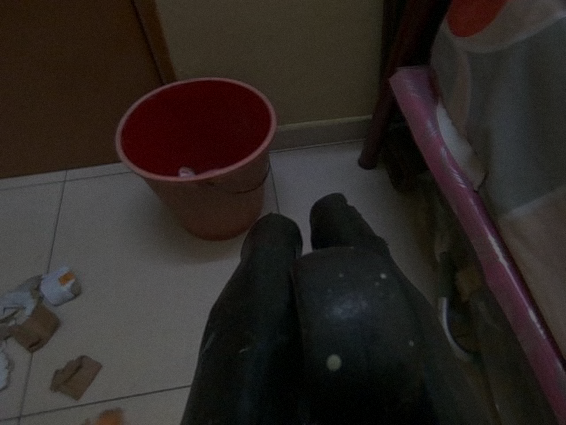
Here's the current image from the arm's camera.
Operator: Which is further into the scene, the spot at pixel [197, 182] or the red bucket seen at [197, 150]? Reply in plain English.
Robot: Given the spot at pixel [197, 182] and the red bucket seen at [197, 150], the farther one from the lens is the red bucket seen at [197, 150].
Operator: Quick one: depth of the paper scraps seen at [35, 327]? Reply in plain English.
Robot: The estimated depth of the paper scraps seen at [35, 327] from the camera is 0.718 m.
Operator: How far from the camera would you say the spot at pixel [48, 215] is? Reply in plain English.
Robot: From the lens, the spot at pixel [48, 215] is about 0.874 m away.
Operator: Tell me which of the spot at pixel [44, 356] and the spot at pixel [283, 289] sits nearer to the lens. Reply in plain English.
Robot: Of the spot at pixel [44, 356] and the spot at pixel [283, 289], the one in front from the camera's view is the spot at pixel [283, 289].
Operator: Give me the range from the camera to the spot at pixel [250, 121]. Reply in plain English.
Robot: The distance from the camera to the spot at pixel [250, 121] comes out to 0.749 m.
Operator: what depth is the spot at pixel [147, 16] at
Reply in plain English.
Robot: Along the camera's viewing axis, the spot at pixel [147, 16] is 0.648 m out.
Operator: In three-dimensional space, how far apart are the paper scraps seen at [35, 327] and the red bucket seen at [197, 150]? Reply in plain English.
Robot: As the crow flies, the paper scraps seen at [35, 327] to the red bucket seen at [197, 150] is 0.495 m.
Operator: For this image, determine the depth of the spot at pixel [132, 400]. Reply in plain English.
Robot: The spot at pixel [132, 400] is at a depth of 0.659 m.
